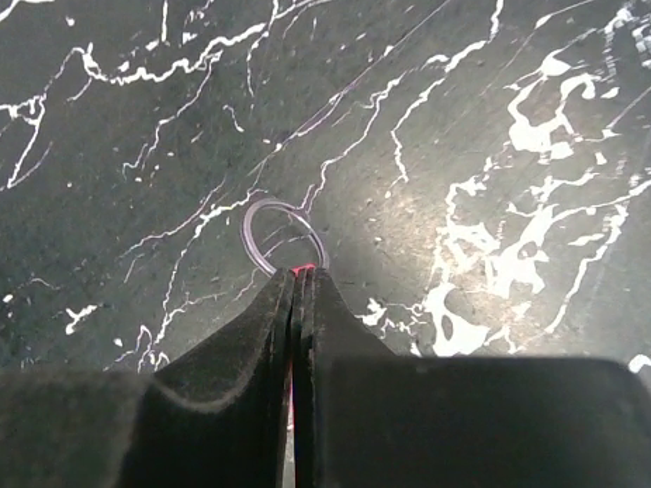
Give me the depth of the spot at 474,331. 214 mm
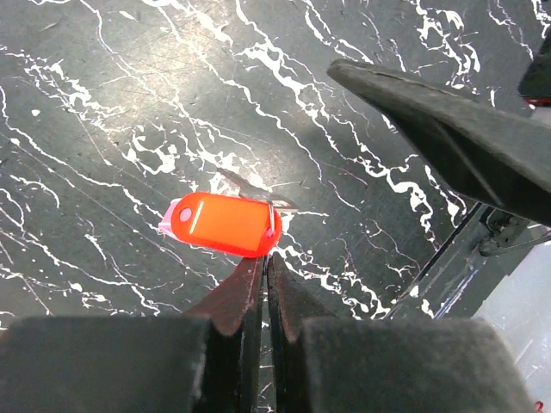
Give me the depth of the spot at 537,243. 472 mm
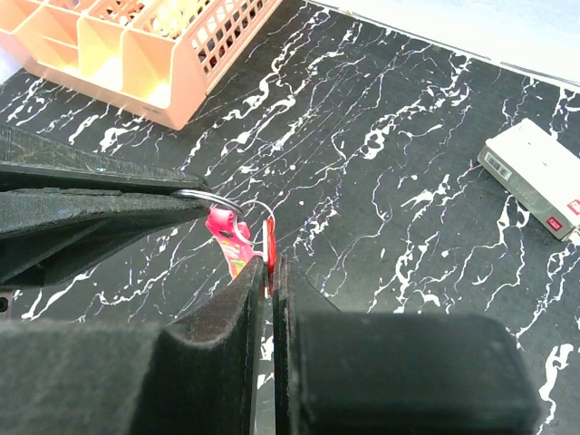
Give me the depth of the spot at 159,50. 435 mm
